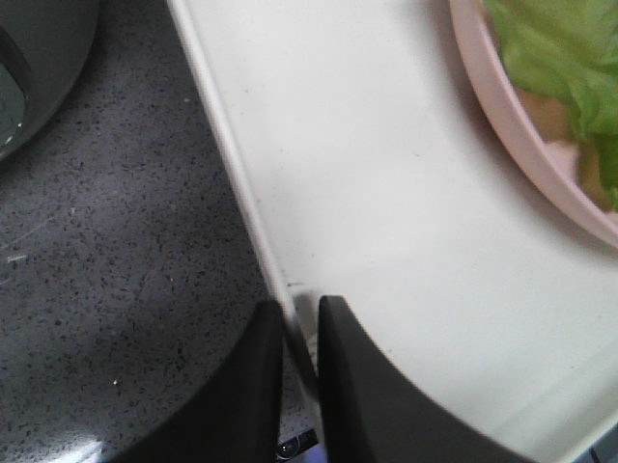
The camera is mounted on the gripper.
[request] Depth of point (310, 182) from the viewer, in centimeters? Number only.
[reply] 14.2
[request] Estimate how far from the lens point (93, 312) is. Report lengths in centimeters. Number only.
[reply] 24.1
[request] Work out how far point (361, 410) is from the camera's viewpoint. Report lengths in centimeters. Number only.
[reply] 7.0
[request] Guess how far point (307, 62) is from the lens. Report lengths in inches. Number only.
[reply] 5.8
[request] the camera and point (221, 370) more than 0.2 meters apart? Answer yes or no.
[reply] no
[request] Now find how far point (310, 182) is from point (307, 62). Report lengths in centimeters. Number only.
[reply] 3.8
